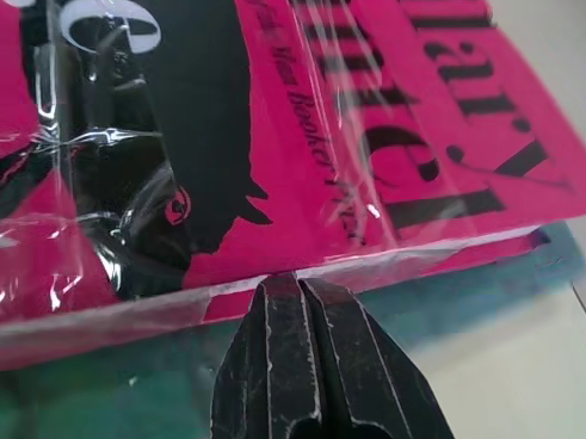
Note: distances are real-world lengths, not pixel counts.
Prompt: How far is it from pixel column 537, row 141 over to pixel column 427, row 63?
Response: 0.041 m.

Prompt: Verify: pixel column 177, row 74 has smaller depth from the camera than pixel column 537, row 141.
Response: Yes.

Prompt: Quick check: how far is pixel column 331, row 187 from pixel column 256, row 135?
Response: 0.022 m.

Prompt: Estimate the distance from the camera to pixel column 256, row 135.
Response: 0.115 m.

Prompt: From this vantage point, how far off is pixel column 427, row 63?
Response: 0.149 m.

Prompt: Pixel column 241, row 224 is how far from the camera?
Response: 0.104 m.

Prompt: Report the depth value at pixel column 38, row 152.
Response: 0.094 m.

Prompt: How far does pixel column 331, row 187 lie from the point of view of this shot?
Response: 0.117 m.

